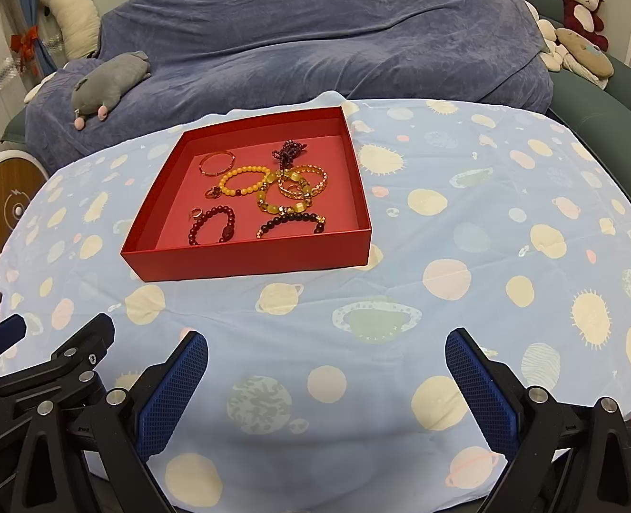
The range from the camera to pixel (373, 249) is 11.1 in.
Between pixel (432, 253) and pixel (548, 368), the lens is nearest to pixel (548, 368).
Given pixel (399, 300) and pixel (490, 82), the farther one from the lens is pixel (490, 82).
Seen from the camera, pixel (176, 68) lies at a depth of 40.6 in.
